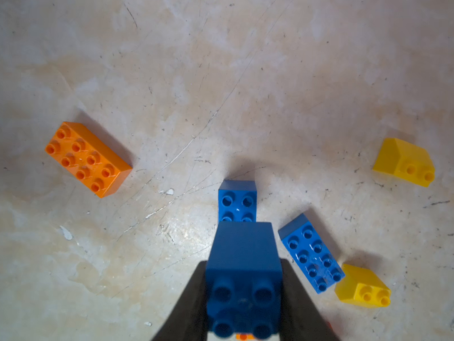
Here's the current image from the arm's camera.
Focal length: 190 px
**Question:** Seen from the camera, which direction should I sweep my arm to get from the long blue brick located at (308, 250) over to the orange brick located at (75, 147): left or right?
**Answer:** Left.

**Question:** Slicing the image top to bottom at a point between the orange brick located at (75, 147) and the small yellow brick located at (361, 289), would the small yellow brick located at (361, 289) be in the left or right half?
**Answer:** Right.

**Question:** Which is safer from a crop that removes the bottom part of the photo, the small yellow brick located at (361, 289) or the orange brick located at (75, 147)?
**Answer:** The orange brick.

